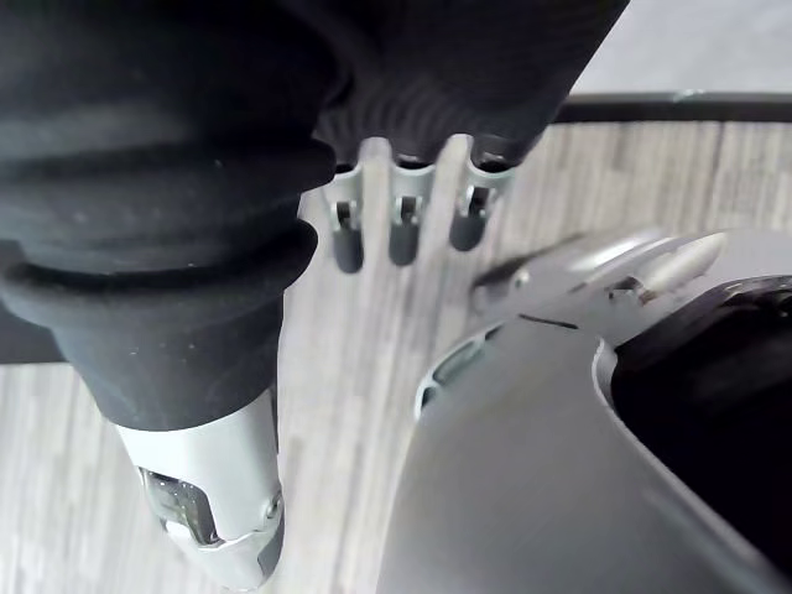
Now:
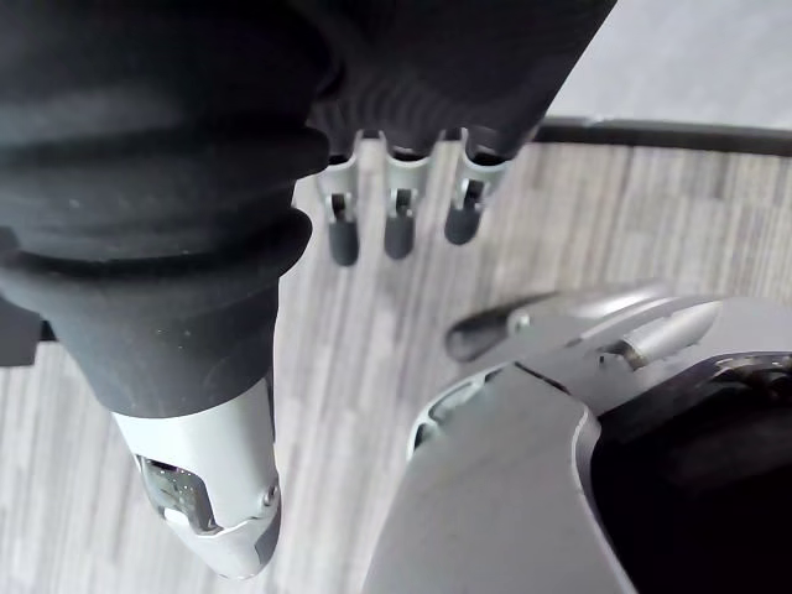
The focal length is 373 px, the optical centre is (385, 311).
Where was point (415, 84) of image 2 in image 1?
on the gripper
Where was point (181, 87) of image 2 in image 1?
on the gripper
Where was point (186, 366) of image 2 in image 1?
on the gripper
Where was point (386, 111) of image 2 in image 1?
on the gripper
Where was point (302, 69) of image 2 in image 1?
on the gripper
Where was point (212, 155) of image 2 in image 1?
on the gripper
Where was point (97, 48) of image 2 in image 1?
on the gripper
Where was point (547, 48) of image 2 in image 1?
on the gripper
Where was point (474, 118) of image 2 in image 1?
on the gripper
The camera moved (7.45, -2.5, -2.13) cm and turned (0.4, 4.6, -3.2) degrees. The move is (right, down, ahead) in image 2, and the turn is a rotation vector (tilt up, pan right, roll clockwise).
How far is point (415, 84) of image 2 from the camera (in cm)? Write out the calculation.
In image 1: it moves with the camera, so can't triangulate
Estimated depth ≈ 7.7 cm
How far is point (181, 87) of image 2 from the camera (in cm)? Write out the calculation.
In image 1: it moves with the camera, so can't triangulate
Estimated depth ≈ 4.0 cm
